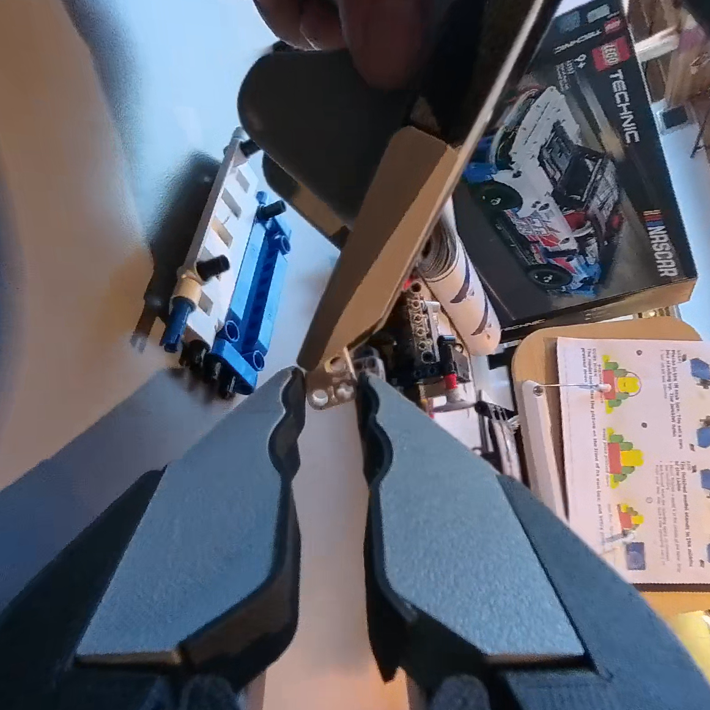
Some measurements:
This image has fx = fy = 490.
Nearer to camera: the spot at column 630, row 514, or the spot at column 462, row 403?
The spot at column 462, row 403.
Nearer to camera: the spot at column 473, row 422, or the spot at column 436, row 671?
The spot at column 436, row 671.
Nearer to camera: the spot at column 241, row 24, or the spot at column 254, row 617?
The spot at column 254, row 617.
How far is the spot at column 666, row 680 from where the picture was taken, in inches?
2.3 in.
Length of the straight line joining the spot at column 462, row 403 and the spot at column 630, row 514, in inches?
16.6 in.
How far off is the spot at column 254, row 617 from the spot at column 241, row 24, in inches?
10.4 in.
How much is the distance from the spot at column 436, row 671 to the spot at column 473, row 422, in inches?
21.1 in.
